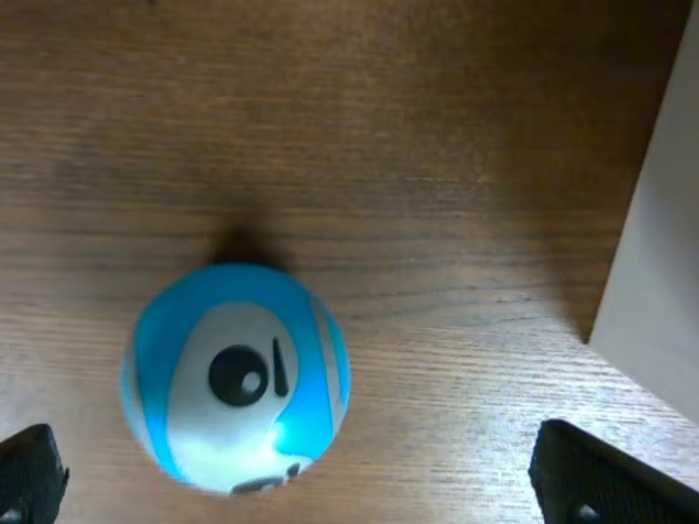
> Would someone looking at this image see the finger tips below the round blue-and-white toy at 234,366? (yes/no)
Yes
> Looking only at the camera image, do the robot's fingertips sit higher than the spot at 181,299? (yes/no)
No
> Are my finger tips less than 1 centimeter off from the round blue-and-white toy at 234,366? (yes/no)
No
